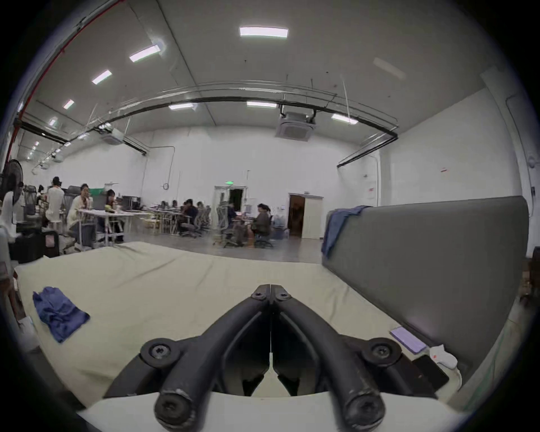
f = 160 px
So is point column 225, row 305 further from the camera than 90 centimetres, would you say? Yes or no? No
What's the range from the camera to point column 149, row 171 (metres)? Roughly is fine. Around 6.86 metres.
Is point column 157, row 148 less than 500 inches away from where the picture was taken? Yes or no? Yes
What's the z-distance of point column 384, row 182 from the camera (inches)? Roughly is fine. About 249 inches.
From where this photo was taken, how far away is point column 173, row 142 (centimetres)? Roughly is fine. Around 697 centimetres.
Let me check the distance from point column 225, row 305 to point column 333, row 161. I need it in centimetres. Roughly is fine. Roughly 837 centimetres in a straight line.
